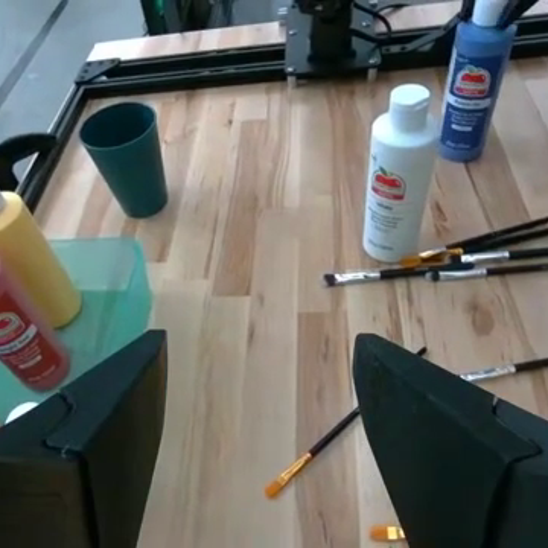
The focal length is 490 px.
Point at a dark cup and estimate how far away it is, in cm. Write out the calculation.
Pixel: (119, 130)
Edge pixels: (106, 108), (164, 204)
Apparent size = √((164 − 106)² + (204 − 108)²) = 112 px
Actual size ≈ 11.9 cm
Distance from the camera = focal length × actual size ÷ apparent size = 490 × 11.9 ÷ 112 = 52.1 cm
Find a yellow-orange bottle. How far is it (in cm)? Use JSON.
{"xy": [0, 227], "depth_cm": 37.6}
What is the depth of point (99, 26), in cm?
302.1
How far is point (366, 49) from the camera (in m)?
0.66
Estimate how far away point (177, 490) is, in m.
0.36
